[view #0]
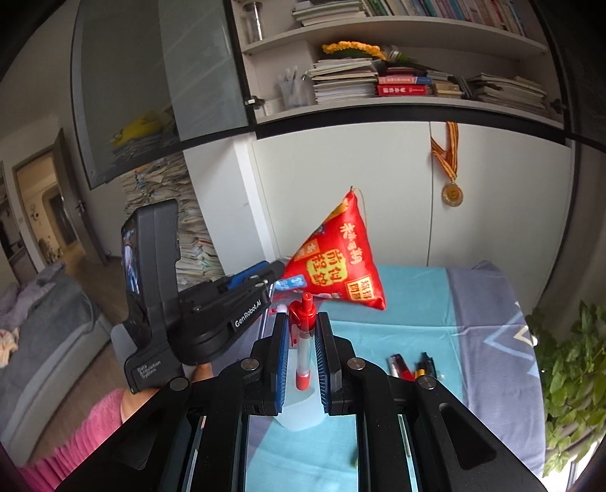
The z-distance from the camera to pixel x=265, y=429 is 244 mm.
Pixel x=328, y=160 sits 608 mm from the camera.
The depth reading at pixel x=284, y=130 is 615 mm.
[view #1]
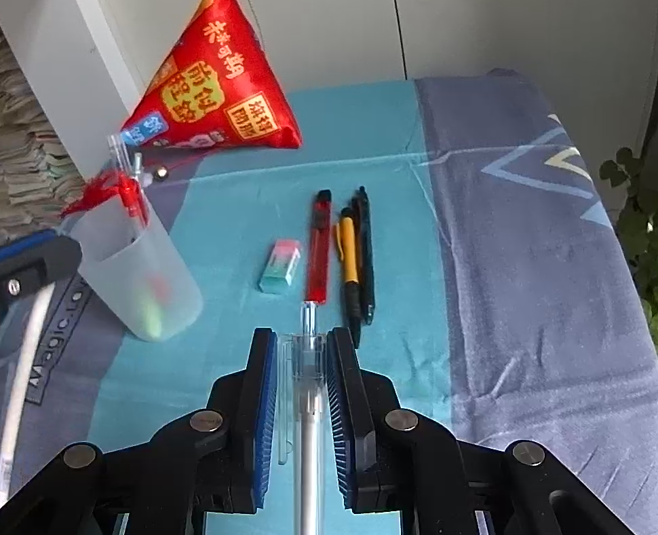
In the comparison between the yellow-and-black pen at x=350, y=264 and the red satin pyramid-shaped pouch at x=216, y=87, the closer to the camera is the yellow-and-black pen.
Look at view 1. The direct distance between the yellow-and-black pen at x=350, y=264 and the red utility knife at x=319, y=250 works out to 32 mm.
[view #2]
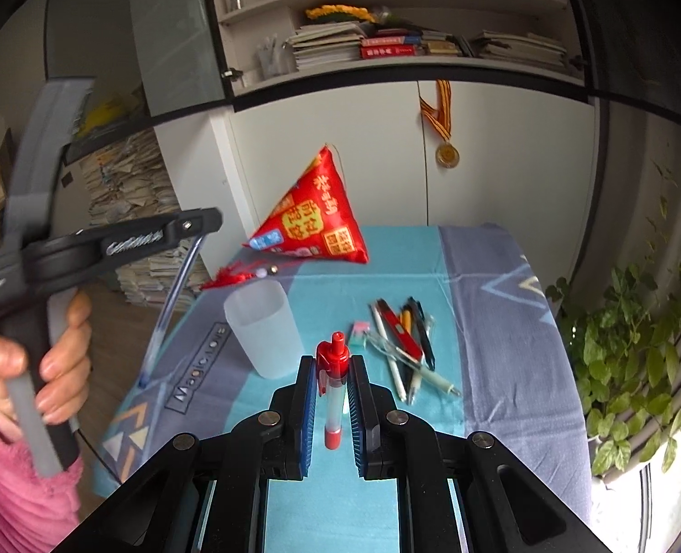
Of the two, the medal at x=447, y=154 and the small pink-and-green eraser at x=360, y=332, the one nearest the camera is the small pink-and-green eraser.
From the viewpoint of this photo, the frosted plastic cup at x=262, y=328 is 263 mm away.
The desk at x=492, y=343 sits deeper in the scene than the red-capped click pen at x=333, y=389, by 181 mm.
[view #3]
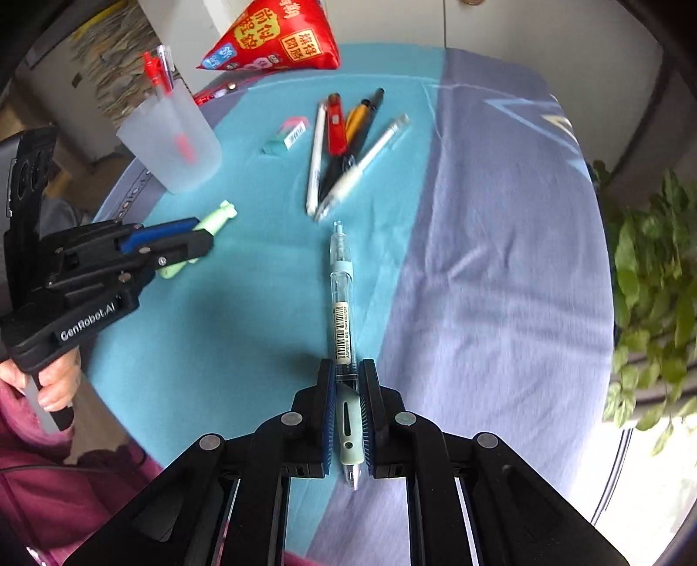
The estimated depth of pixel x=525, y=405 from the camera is 105 mm.
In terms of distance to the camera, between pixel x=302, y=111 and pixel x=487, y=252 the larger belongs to pixel x=302, y=111.
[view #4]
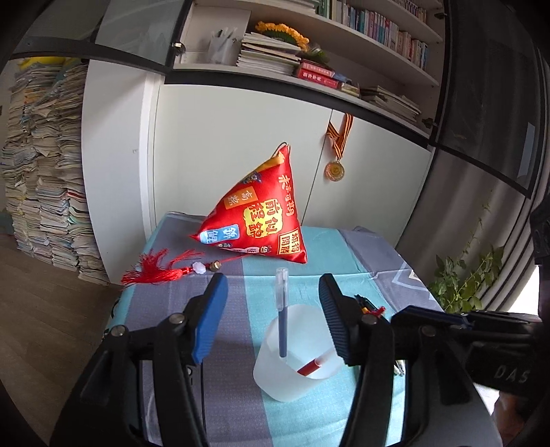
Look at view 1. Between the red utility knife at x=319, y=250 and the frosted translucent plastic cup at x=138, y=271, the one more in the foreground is the frosted translucent plastic cup.
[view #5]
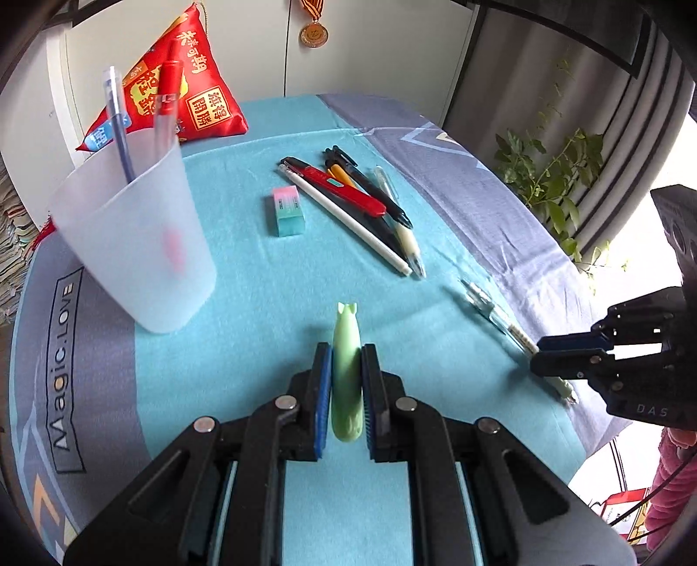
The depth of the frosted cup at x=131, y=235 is 77 mm.
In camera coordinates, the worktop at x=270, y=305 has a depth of 152 mm.
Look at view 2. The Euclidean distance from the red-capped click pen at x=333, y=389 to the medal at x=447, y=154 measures 671 mm.
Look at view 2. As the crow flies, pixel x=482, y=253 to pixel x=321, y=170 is 310 mm.
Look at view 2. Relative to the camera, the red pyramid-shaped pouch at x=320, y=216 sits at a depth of 442 mm.
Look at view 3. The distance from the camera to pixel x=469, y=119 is 182 mm.
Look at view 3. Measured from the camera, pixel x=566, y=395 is 100 mm away.
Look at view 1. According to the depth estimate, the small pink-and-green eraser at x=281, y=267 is 317 mm from the camera.
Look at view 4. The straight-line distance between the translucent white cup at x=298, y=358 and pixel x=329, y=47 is 1023 mm.
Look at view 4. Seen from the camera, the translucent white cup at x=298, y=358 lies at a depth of 209 mm.
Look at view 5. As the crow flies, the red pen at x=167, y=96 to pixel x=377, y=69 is 690 mm.
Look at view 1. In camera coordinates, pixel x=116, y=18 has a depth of 621 mm.
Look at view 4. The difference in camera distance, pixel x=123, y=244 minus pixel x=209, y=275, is 283 mm.
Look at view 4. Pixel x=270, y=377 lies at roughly 148 mm from the camera.
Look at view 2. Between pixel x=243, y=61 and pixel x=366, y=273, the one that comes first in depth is pixel x=366, y=273.
